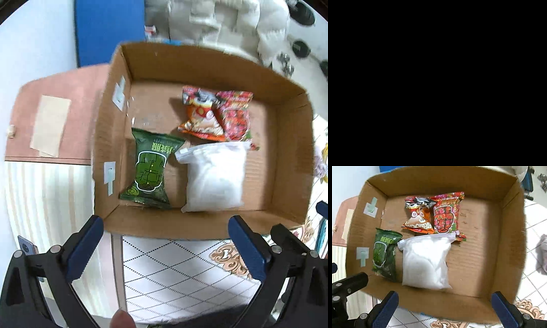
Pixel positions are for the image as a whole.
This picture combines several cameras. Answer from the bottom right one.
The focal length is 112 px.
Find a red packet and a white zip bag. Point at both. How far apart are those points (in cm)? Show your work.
Red packet: pixel (446, 214), depth ≈ 21.9 cm
White zip bag: pixel (425, 261), depth ≈ 20.5 cm
Gap across the image ≈ 10.5 cm
Depth gap = 21.9 - 20.5 = 1.4 cm
Total distance = √(gap across the image² + depth gap²) = √(10.5² + 1.4²) = 10.6 cm
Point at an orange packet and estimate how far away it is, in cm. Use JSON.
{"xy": [418, 216], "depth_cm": 21.0}
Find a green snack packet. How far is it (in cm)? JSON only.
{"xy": [384, 254], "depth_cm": 22.4}
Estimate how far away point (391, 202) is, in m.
0.271
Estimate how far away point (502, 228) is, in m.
0.220
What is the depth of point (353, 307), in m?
0.317
